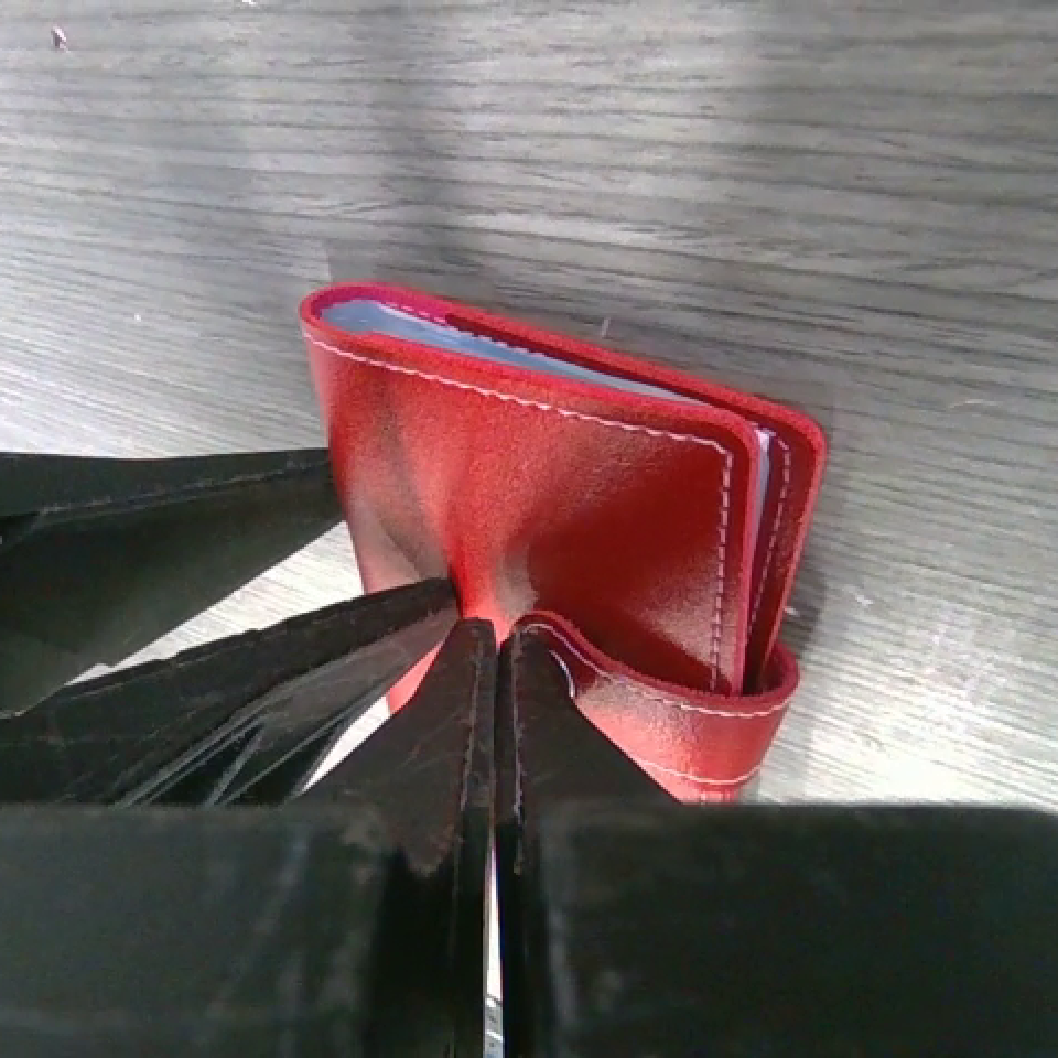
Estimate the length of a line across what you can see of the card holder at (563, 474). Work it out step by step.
Actual span ≈ 7.5 cm
Edge pixels: (335, 472), (782, 617)
Apparent span = √((782 - 335)² + (617 - 472)²) = 470 px
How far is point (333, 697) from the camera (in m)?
0.15
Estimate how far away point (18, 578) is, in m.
0.14
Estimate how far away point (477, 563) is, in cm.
15.1
